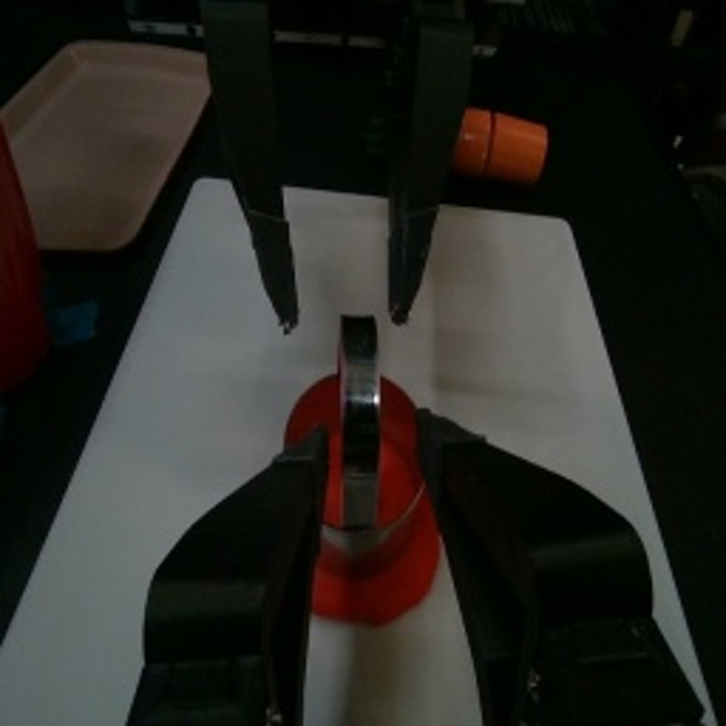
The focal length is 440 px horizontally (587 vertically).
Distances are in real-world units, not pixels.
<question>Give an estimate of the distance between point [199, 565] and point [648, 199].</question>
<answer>Roughly 37.4 centimeters.</answer>
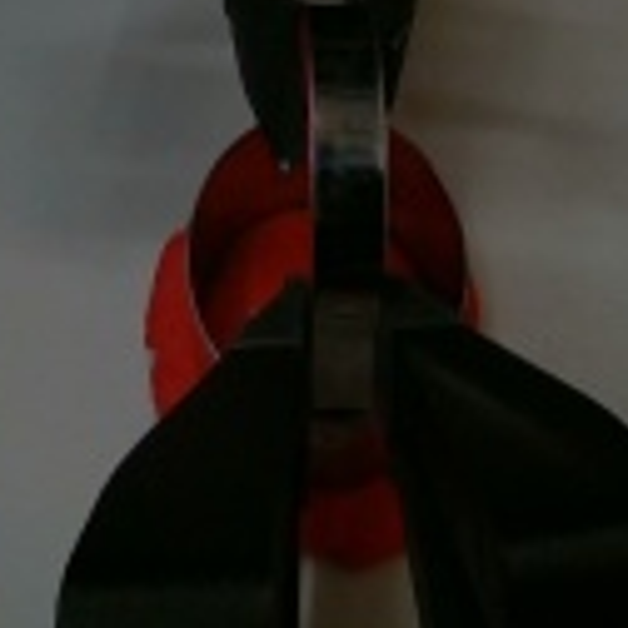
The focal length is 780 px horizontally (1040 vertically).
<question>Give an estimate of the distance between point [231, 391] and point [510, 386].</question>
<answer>Roughly 3.8 centimeters.</answer>
